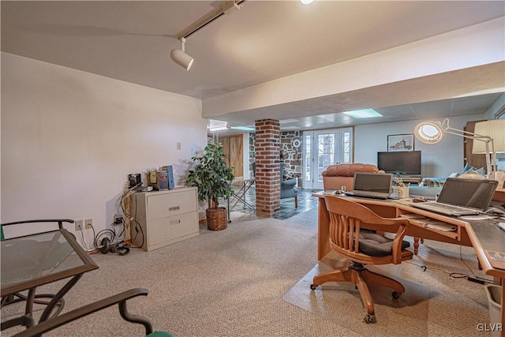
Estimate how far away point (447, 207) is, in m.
1.546
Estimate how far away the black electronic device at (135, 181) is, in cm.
311.1
